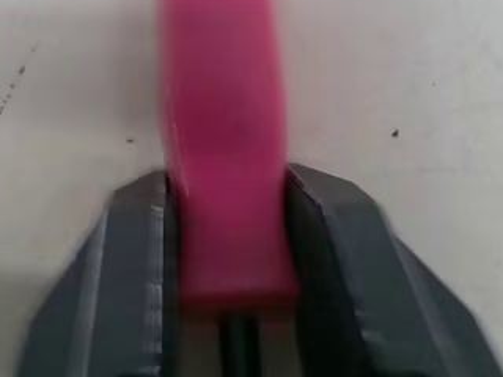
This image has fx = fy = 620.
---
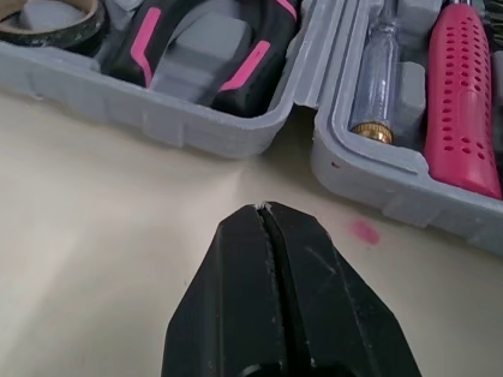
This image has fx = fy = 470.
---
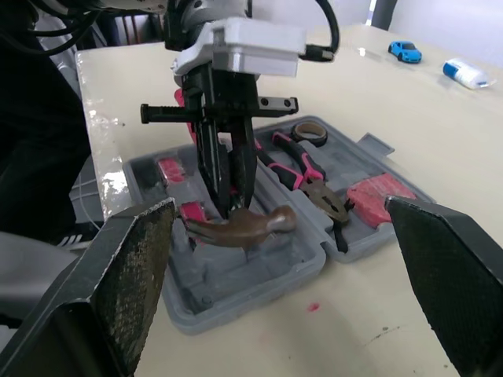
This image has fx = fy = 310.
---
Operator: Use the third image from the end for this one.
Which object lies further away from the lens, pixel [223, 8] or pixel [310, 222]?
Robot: Pixel [223, 8].
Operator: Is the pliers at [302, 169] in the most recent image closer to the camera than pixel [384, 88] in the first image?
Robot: No.
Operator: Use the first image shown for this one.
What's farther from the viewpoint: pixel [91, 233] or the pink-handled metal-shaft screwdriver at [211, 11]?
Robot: The pink-handled metal-shaft screwdriver at [211, 11].
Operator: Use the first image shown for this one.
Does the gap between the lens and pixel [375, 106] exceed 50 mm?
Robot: Yes.
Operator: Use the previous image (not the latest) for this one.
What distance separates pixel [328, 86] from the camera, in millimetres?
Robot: 142 mm.
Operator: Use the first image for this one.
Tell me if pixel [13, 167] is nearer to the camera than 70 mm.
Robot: No.
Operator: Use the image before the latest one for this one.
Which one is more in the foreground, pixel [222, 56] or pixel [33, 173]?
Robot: Pixel [33, 173].
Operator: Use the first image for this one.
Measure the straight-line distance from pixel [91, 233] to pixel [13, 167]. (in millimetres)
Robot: 32 mm.
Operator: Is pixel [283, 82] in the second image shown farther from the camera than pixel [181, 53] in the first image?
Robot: Yes.
